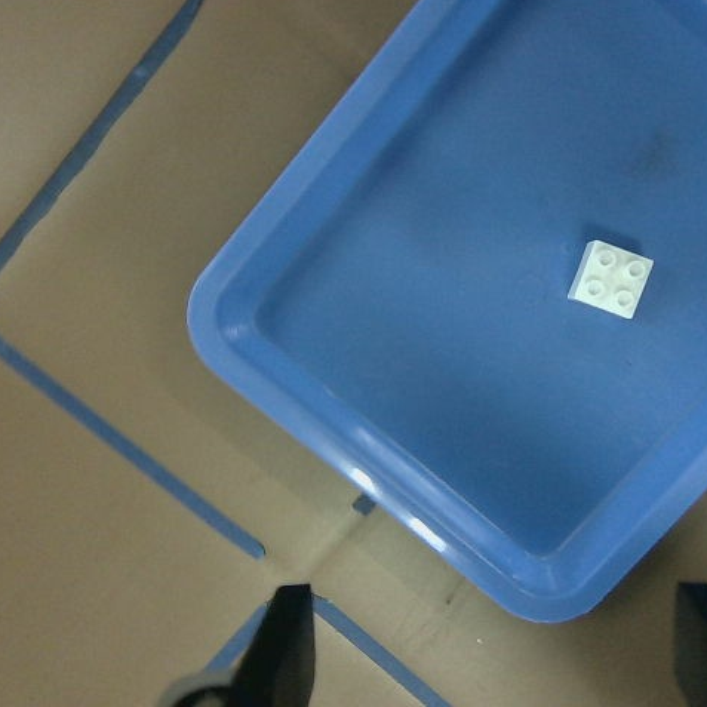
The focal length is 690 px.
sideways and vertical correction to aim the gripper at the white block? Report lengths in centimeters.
right by 7 cm, up by 7 cm
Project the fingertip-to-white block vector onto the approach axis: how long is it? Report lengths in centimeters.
about 20 cm
